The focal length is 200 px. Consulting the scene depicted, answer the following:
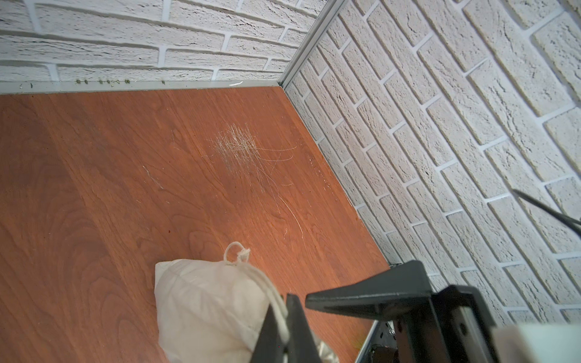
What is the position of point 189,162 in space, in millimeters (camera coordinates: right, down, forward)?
(-197, -47, 419)

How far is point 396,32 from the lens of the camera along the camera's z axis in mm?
496

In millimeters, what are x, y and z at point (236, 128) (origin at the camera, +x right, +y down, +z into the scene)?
(-128, -140, 520)

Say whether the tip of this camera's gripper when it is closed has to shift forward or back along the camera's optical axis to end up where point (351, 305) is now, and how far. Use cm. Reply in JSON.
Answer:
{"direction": "forward", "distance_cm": 4.0}

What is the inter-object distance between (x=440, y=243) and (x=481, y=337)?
1.900 feet

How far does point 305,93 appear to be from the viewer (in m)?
0.709

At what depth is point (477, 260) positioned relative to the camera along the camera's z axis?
21.07 inches

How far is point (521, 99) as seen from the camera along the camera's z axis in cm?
40.3

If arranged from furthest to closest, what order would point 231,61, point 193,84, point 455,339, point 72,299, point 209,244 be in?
1. point 231,61
2. point 193,84
3. point 209,244
4. point 72,299
5. point 455,339

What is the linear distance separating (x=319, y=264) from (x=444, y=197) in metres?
0.373

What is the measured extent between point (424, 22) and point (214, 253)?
2.117 feet

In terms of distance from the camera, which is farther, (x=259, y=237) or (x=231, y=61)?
(x=231, y=61)

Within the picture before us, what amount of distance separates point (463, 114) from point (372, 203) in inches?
12.53

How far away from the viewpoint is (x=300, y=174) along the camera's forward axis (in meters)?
0.583

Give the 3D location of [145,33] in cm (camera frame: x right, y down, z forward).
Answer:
(-26.0, -26.6, 37.6)

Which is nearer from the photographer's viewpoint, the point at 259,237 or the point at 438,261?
the point at 259,237

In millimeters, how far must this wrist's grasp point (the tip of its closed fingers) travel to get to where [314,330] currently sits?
403

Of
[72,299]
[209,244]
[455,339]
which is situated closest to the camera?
[455,339]

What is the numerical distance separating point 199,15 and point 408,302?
1.757 feet

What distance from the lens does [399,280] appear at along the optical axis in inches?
5.14

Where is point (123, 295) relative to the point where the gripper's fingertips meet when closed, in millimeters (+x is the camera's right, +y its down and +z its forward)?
(-230, 92, 193)

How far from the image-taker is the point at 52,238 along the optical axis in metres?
0.272

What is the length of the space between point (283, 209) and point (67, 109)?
0.429 metres

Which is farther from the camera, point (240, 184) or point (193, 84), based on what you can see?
point (193, 84)

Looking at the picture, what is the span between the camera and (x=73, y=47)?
334 mm

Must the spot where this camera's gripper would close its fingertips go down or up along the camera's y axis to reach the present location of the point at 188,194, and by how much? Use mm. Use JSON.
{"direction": "up", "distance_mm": 38}

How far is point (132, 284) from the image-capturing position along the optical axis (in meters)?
0.297
